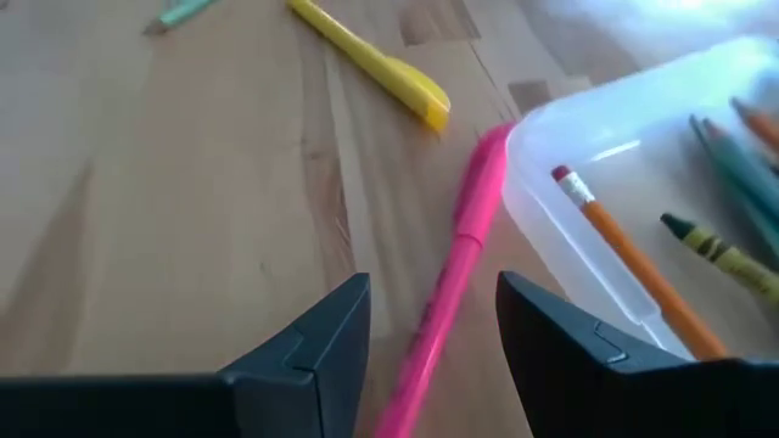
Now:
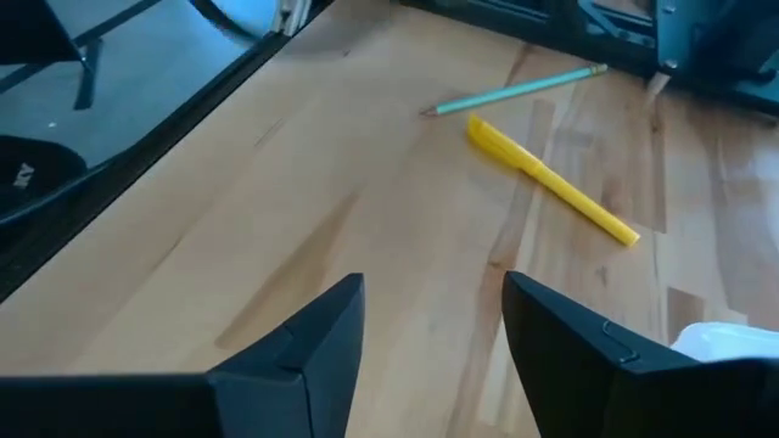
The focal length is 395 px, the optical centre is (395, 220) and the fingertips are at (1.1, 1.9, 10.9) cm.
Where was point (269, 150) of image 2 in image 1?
out of view
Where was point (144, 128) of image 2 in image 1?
out of view
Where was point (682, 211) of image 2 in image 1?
[486, 11]
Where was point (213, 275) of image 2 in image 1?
out of view
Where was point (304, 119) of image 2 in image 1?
out of view
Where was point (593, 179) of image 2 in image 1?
[385, 15]
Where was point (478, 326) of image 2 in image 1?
[322, 228]
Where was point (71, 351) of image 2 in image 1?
out of view
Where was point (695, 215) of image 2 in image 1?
[500, 10]
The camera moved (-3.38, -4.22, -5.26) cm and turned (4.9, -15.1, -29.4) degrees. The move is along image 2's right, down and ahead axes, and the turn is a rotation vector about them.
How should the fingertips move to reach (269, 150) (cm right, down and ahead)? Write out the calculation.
Same point in image 1: out of view, so can't triangulate
Depth ≈ 26.1 cm
Right of the camera = (x − centre x) × depth ÷ focal length = (269 − 395) × 26.1 ÷ 395 = -8.3 cm
Down from the camera = (y − centre y) × depth ÷ focal length = (150 − 220) × 26.1 ÷ 395 = -4.6 cm
From the fingertips = (right, down, depth) − fingertips = (-8.3, -4.6, 26.1) − (1.1, 1.9, 10.9) = (-9.4, -6.5, 15.2) cm
Between the fingers? no
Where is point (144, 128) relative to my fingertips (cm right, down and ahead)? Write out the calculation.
Same point in image 1: out of view, so can't triangulate
Depth ≈ 26.2 cm
Right of the camera ≈ -16.9 cm
Down from the camera ≈ -6.2 cm
From the fingertips = (right, down, depth) − fingertips = (-16.9, -6.2, 26.2) − (1.1, 1.9, 10.9) = (-18.0, -8.1, 15.3) cm
Between the fingers? no
